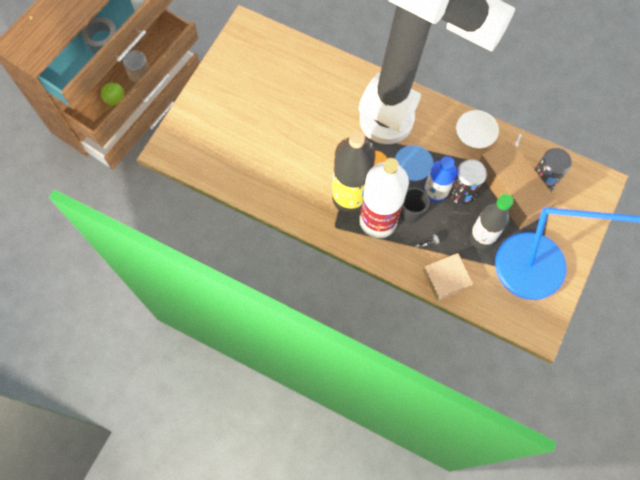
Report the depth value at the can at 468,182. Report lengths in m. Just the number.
1.65
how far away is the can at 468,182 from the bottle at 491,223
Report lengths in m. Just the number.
0.12
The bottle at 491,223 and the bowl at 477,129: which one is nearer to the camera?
bottle
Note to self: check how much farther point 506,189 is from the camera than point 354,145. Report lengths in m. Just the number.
0.22
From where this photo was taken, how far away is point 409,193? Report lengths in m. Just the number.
1.70
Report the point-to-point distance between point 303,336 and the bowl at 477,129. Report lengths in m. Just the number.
0.71
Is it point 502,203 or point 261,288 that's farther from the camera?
point 261,288
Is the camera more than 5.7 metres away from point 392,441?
no
